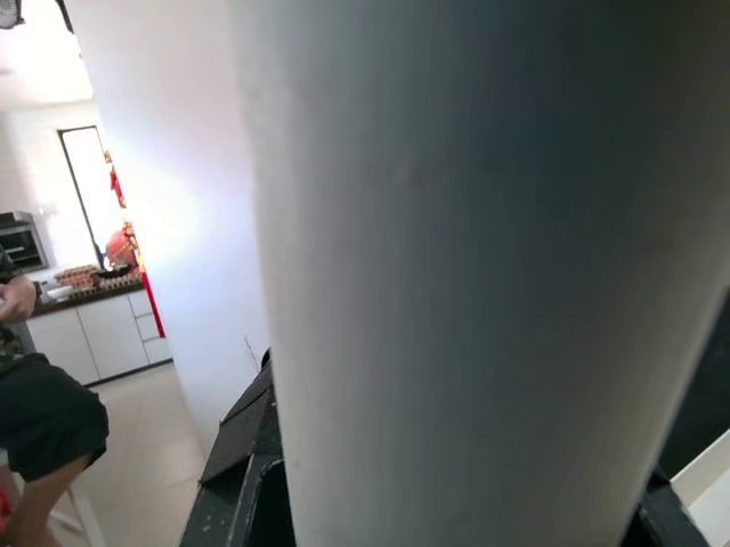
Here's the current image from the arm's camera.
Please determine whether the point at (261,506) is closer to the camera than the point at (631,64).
no
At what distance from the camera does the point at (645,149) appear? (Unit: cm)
4.2
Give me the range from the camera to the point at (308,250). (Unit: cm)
5.3
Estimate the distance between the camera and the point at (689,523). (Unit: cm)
6.2
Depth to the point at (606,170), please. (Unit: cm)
4.2
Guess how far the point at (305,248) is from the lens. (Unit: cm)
5.3
